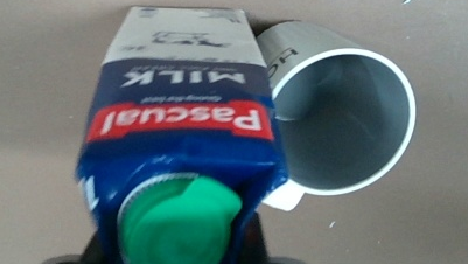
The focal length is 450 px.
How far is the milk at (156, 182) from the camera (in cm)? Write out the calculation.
Physical size: about 5.2 cm
Edge pixels: (79, 182), (283, 182)
Size in pixels = 283 - 79 = 204 px
Depth = focal length * physical size / size in pixels = 450 * 5.2 / 204 = 11.5 cm
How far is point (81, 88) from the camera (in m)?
0.31
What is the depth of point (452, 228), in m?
0.38
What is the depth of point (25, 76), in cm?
30.7
